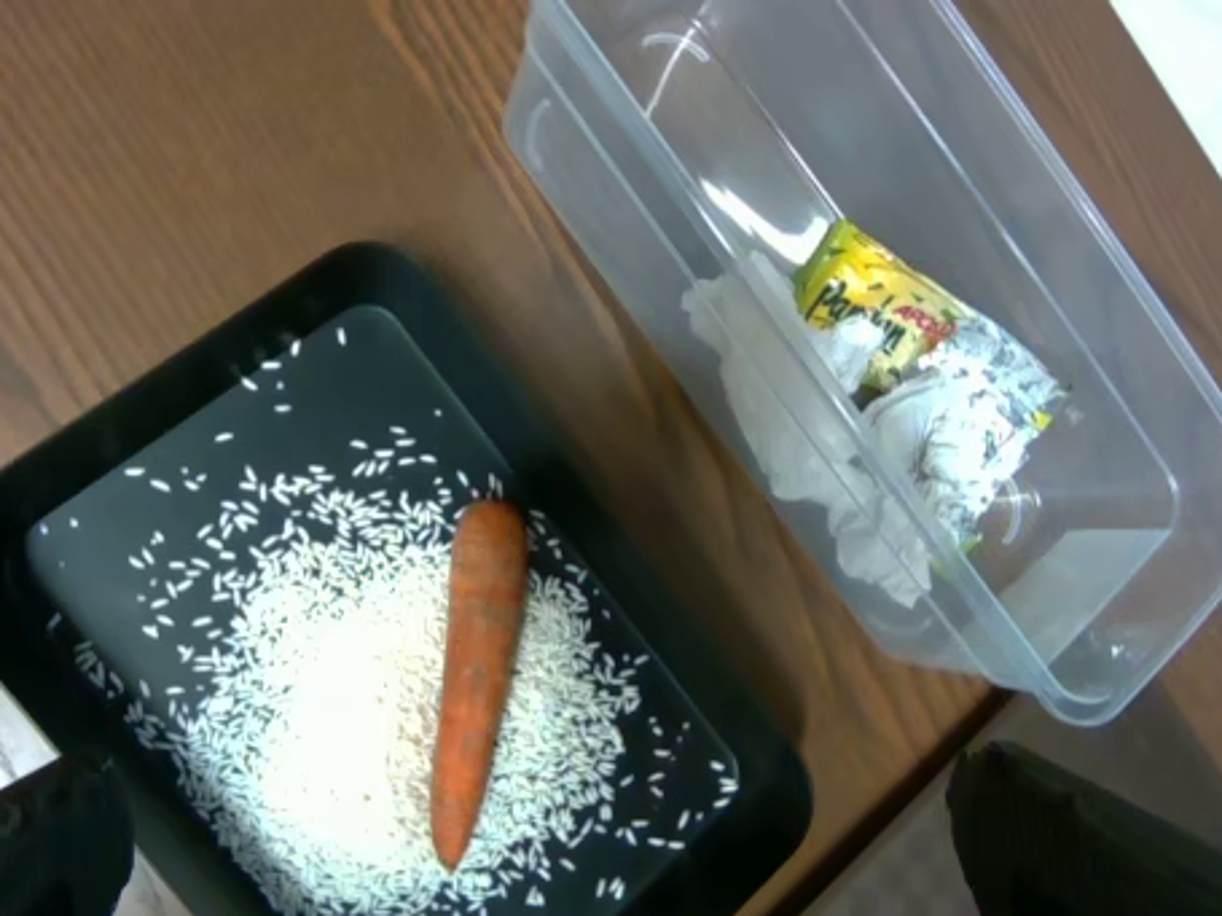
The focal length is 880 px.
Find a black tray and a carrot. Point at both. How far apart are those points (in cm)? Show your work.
Black tray: pixel (25, 568), depth ~ 29.8 cm
Carrot: pixel (490, 546), depth ~ 31.1 cm
Offset in the image plane ~ 15.9 cm
Depth offset = 31.1 - 29.8 = 1.3 cm
Distance = sqrt(offset in the image plane**2 + depth offset**2) = sqrt(15.9**2 + 1.3**2) = 16.0 cm
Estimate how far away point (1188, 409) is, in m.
0.320
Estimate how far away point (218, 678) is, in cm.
30.9
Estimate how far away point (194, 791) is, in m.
0.303
